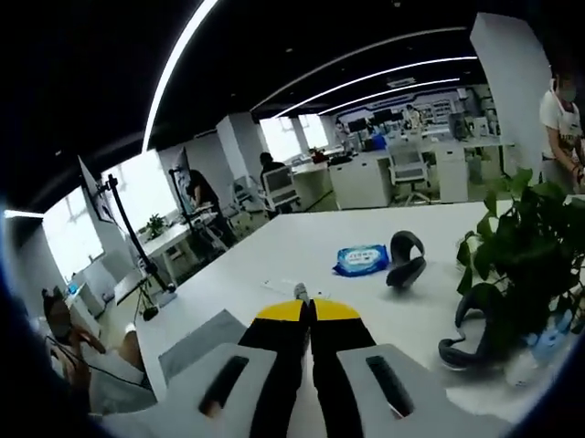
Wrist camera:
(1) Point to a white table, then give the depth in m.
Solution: (302, 251), 0.80 meters
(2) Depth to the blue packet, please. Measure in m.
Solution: 0.58 meters
